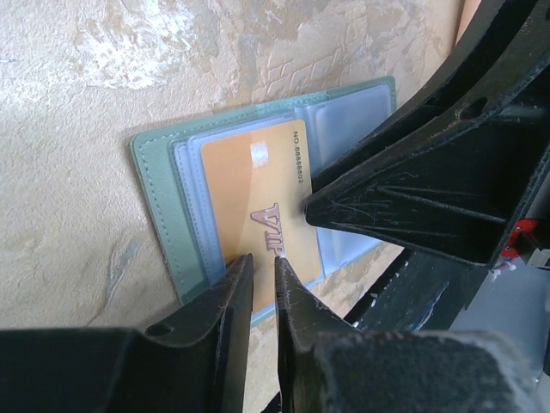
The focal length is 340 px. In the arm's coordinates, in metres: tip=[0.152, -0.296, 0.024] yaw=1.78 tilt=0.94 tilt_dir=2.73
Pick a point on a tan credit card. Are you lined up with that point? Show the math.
Tan credit card: pixel (256, 169)
Going straight down, the gripper lands at: (243, 257)
Offset right in the image ~ 0.002 m
Offset up in the image ~ 0.042 m
Image right, in the arm's axes = (cos(yaw), sin(yaw)) = (cos(1.78), sin(1.78)) = (-0.208, 0.978)
Image up, in the arm's axes = (-sin(yaw), cos(yaw)) = (-0.978, -0.208)
Move = offset right * image right + offset up * image up = 0.002 * (-0.208, 0.978) + 0.042 * (-0.978, -0.208) = (-0.041, -0.007) m
Target = tip + move = (0.152, -0.296) + (-0.041, -0.007) = (0.111, -0.303) m
Length of the move = sqrt((-0.041)**2 + (-0.007)**2) = 0.042 m
Lined up (within 0.02 m)? 0.042 >= 0.02, so no
